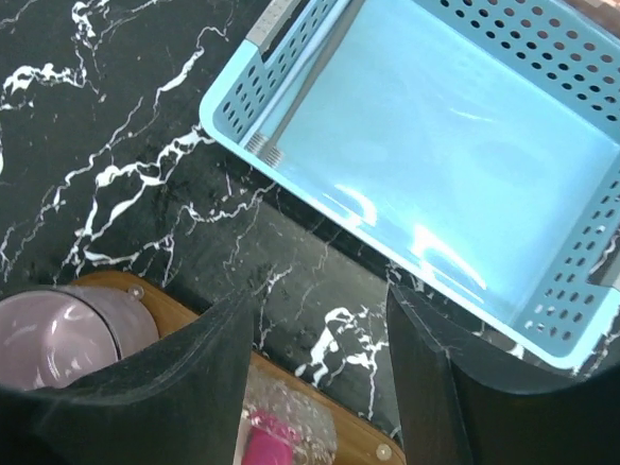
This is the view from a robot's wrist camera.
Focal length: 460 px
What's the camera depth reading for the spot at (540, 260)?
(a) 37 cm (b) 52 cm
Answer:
(a) 37 cm
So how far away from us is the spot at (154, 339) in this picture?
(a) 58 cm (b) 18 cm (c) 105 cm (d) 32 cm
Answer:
(d) 32 cm
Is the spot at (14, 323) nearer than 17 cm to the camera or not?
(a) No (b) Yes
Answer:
(a) No
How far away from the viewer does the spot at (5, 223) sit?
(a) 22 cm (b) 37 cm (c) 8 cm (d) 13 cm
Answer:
(b) 37 cm
